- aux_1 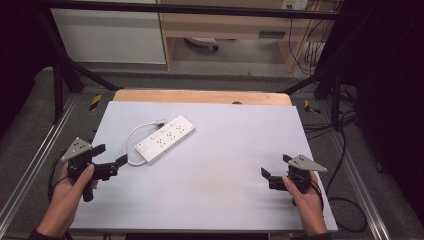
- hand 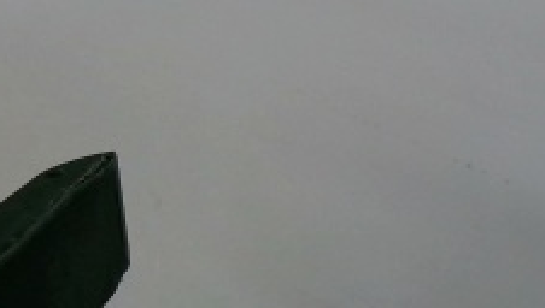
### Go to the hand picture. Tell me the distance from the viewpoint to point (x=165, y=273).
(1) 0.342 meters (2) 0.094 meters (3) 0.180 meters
3

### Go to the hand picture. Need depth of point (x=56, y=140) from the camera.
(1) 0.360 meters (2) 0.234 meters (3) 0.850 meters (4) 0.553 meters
2

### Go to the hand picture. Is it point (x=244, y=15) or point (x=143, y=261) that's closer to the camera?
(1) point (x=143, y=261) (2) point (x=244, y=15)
1

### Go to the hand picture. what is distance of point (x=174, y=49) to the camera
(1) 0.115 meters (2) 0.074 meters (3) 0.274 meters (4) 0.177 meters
3

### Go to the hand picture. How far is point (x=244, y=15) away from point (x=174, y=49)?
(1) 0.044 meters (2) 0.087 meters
1

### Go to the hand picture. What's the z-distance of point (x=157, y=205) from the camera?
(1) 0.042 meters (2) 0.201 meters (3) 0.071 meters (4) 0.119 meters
2

